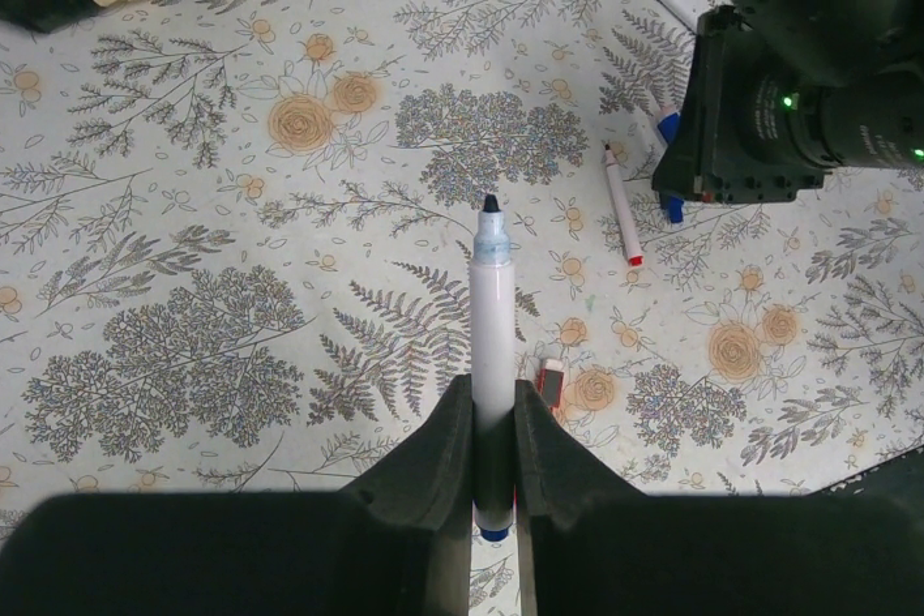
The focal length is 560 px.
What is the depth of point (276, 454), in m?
0.322
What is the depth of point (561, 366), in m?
0.355
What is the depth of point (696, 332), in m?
0.383
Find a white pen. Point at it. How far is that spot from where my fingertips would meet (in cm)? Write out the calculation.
Where the fingertips would meet: pixel (498, 390), depth ~ 14.9 cm
White pen: pixel (490, 264), depth ~ 10.6 cm
Ahead = object depth - fingertip depth = 10.6 - 14.9 = -4.3 cm
Right of the fingertips ~ -0.1 cm
Down from the fingertips ~ -2.9 cm
Distance = sqrt(ahead**2 + right**2 + down**2) = sqrt((-4.3)**2 + (-0.1)**2 + (-2.9)**2) = 5.2 cm
